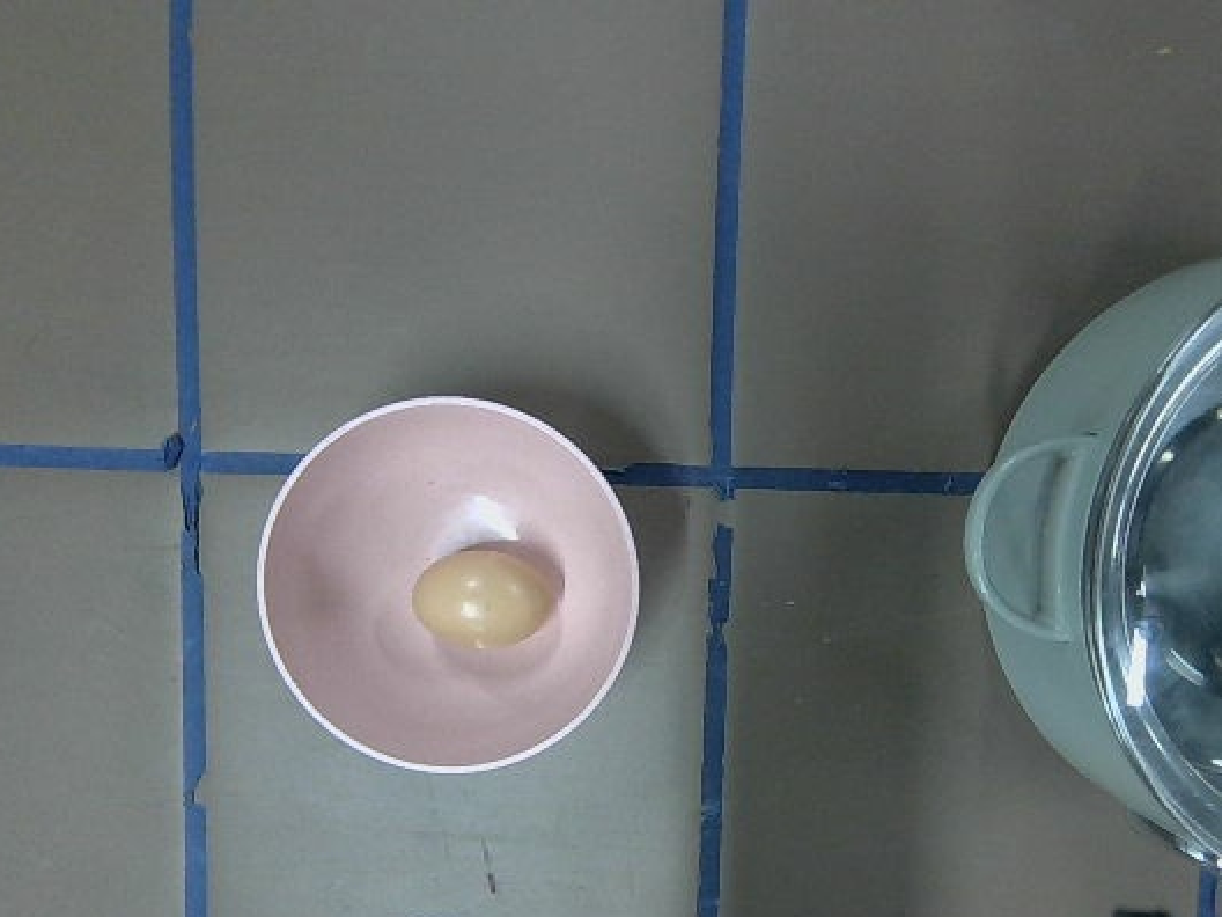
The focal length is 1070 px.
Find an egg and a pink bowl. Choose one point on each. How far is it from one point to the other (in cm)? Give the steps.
Egg: at (484, 600), depth ≈ 44.8 cm
Pink bowl: at (422, 480), depth ≈ 47.0 cm
Offset across the image ≈ 6.1 cm
Depth offset = 47.0 − 44.8 = 2.2 cm
Total distance = √(offset across the image² + depth offset²) = √(6.1² + 2.2²) = 6.5 cm
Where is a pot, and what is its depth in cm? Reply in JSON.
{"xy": [1195, 538], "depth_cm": 44.9}
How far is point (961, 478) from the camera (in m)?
0.49
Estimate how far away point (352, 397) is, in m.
0.48
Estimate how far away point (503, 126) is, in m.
0.47
